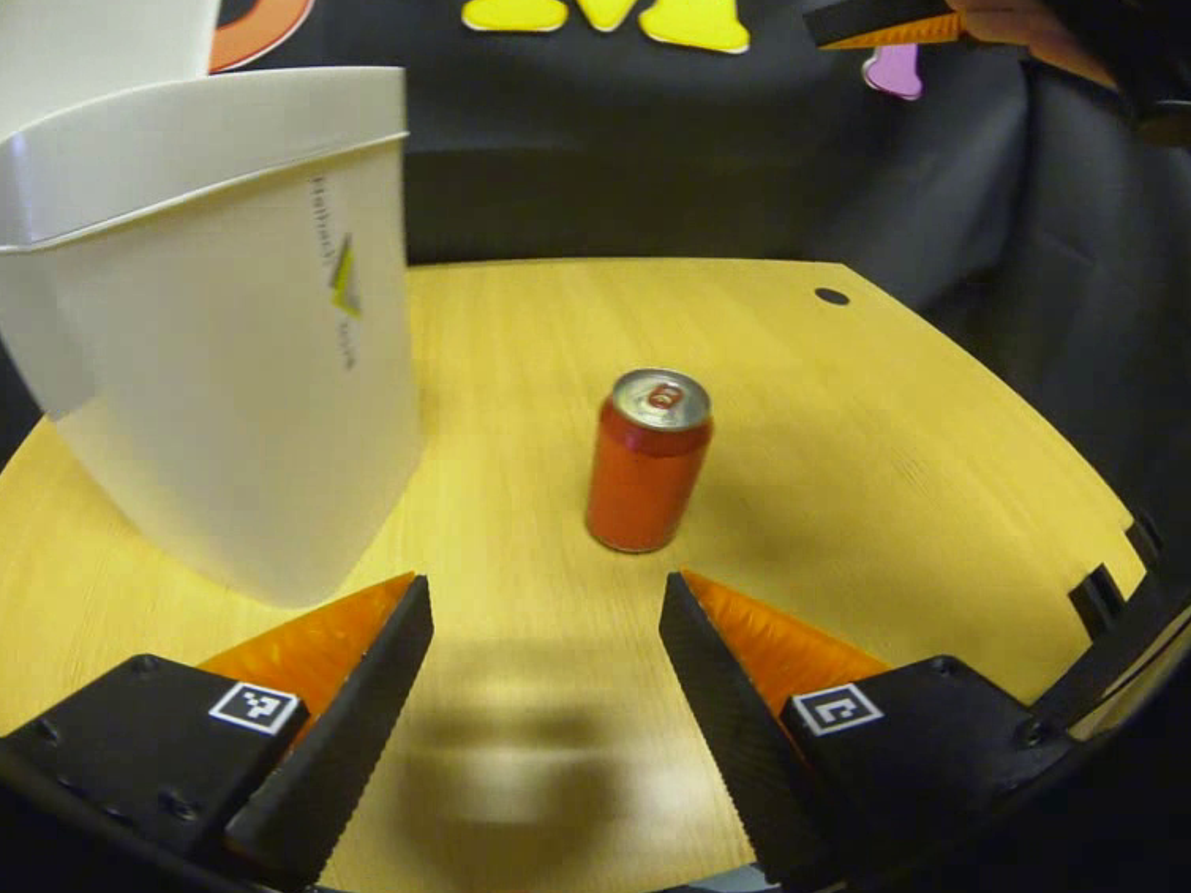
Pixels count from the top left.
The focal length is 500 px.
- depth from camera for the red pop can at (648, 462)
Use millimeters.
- 239 millimeters, roughly.
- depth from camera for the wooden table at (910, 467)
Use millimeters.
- 357 millimeters, roughly.
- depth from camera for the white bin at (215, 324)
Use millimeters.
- 141 millimeters, roughly.
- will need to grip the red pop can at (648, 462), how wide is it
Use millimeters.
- About 55 millimeters.
